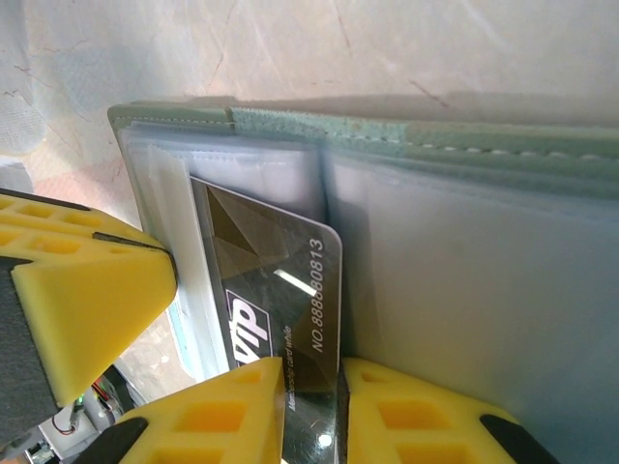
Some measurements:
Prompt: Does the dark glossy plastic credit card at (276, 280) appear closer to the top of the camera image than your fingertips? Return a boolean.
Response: true

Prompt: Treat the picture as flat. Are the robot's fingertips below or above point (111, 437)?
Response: above

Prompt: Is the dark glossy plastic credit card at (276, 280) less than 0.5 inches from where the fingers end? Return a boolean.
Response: false

